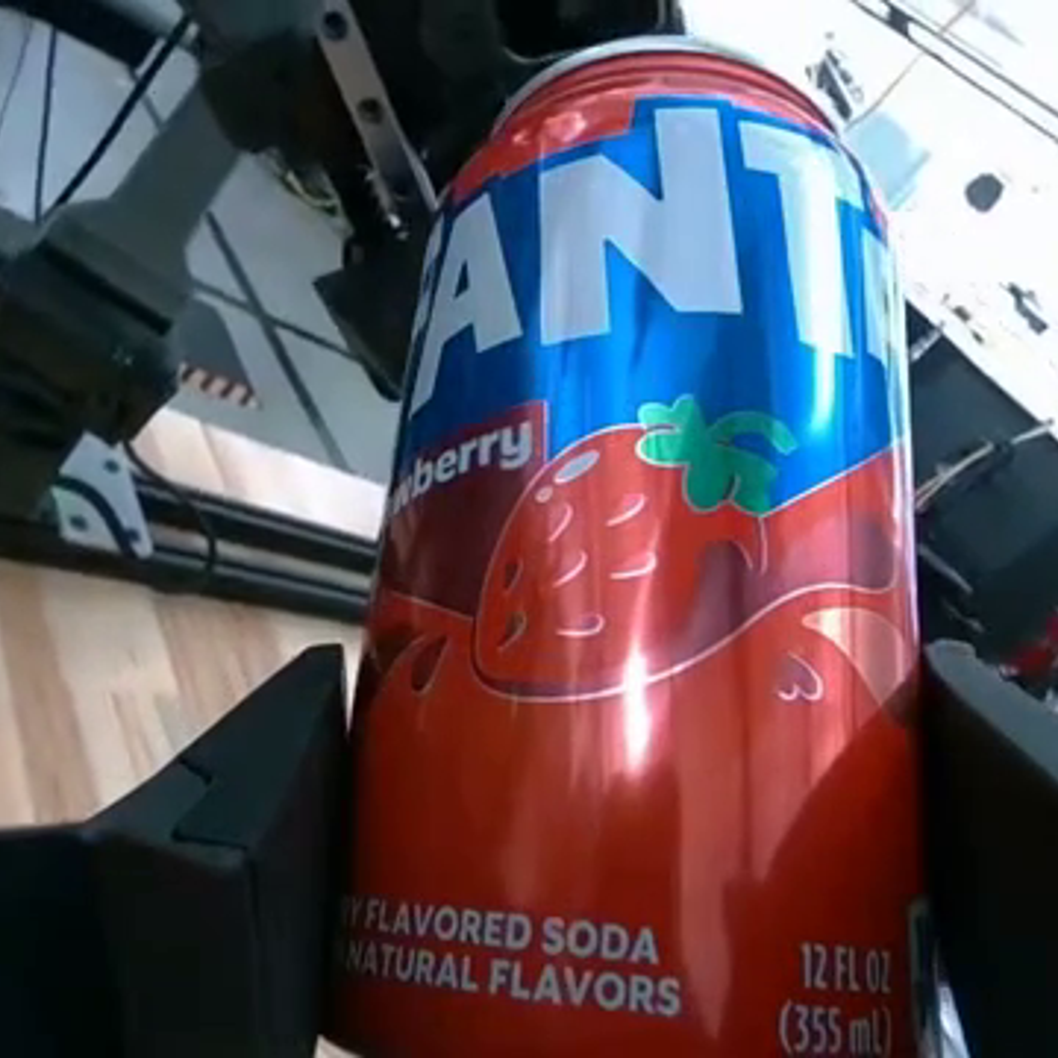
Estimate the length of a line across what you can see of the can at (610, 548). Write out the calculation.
True size ≈ 5.5 cm
Edge pixels: (383, 548), (912, 548)
Size in the image = 912 − 383 = 529 px
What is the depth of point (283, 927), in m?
0.075
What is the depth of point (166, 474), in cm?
59.9
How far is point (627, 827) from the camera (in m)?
0.078
